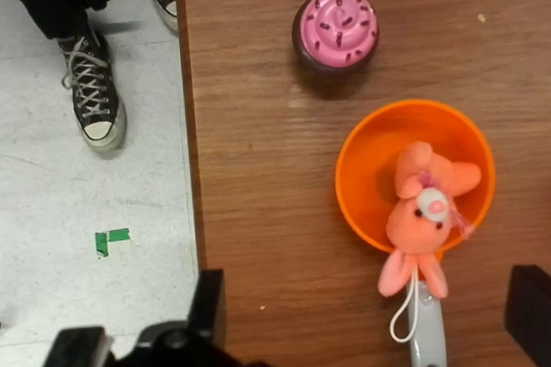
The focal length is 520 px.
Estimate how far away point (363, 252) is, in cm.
32.5
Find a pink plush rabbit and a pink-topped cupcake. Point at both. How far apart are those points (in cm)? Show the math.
Pink plush rabbit: pixel (418, 227), depth ~ 28.2 cm
Pink-topped cupcake: pixel (339, 27), depth ~ 28.2 cm
Difference in the image plane ~ 11.6 cm
Depth difference = 28.2 - 28.2 = 0.0 cm
Distance = sqrt(difference in the image plane**2 + depth difference**2) = sqrt(11.6**2 + 0.0**2) = 11.6 cm
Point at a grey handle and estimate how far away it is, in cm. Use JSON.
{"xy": [430, 343], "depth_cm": 29.3}
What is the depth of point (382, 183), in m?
0.32
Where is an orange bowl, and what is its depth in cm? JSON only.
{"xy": [367, 174], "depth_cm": 32.0}
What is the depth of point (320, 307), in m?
0.32
